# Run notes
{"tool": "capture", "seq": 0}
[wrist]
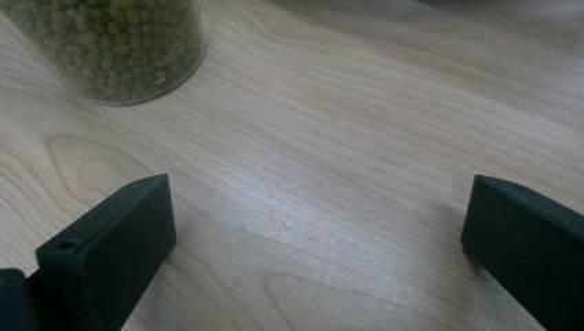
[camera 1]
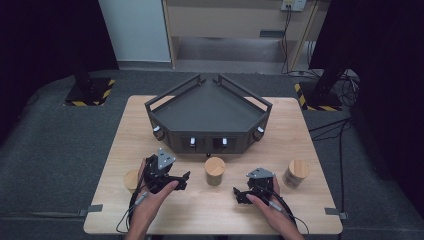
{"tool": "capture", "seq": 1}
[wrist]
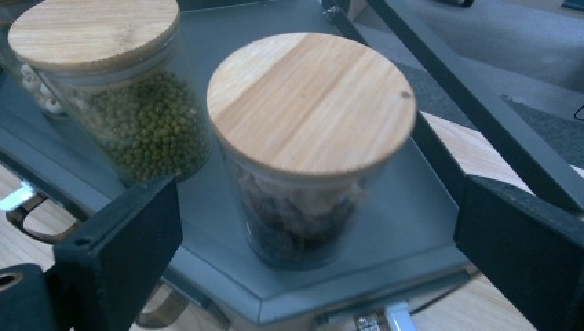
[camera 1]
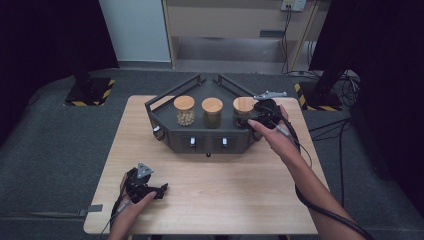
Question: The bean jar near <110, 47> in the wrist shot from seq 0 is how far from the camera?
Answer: ~9.1 cm.

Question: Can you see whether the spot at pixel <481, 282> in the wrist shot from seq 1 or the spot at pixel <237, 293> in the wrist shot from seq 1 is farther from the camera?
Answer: The spot at pixel <481, 282> in the wrist shot from seq 1.

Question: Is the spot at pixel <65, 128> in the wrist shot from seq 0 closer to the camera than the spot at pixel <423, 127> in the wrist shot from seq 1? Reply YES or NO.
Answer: YES.

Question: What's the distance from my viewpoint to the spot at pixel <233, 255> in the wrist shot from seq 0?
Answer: ~8.6 cm.

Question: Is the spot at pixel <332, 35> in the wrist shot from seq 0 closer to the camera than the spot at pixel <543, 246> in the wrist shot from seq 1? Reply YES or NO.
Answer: NO.

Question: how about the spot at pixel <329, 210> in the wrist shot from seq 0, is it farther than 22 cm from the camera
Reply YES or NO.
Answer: NO.

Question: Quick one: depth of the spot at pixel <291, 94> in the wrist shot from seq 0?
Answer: ~11.4 cm.

